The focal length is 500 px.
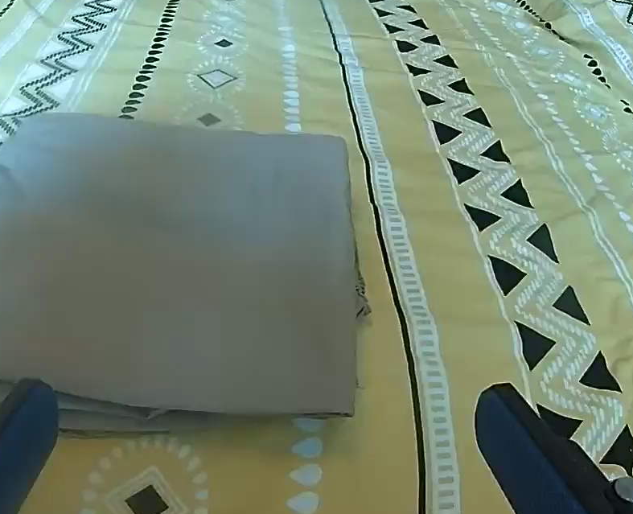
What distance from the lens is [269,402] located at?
293 millimetres

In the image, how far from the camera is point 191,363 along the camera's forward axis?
0.300 meters

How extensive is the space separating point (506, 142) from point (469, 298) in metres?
0.271

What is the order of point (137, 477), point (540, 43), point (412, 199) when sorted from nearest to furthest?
point (137, 477) < point (412, 199) < point (540, 43)

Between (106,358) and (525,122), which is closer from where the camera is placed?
(106,358)

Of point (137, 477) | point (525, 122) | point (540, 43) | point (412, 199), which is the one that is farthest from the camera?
point (540, 43)

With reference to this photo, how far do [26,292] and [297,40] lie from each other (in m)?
0.553

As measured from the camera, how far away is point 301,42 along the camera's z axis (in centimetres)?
69.5

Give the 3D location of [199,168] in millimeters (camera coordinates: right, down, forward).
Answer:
(-99, -75, 407)

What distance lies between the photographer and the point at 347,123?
22.23 inches

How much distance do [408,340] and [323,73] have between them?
41.2 centimetres

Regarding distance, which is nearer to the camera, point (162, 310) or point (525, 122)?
point (162, 310)

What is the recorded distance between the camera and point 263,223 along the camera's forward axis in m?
0.380

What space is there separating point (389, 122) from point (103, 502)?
0.499 metres

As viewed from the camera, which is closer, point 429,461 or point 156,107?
point 429,461

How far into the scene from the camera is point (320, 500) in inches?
10.99

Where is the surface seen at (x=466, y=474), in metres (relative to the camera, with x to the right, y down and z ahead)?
(0.103, 0.146, 0.300)

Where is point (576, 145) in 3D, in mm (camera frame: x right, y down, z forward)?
(360, -148, 603)

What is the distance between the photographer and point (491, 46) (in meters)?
0.777

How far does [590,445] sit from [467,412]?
109 millimetres

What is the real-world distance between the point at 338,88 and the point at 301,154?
0.225 meters

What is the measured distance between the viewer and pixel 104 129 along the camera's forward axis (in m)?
0.427

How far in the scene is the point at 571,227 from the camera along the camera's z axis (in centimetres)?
48.6
